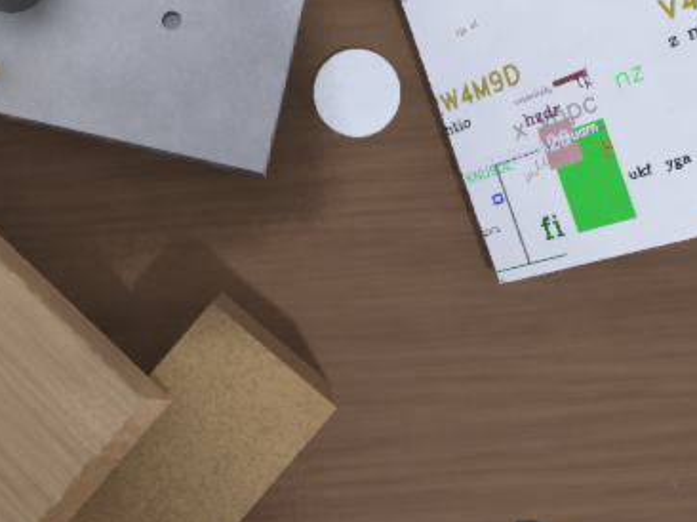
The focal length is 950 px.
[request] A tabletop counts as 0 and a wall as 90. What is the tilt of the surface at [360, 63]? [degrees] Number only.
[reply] 0
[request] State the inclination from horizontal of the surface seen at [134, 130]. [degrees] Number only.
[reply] 0
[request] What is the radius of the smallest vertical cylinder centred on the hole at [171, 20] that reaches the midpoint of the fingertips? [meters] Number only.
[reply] 0.09
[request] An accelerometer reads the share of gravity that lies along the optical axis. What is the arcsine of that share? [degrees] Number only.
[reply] 86
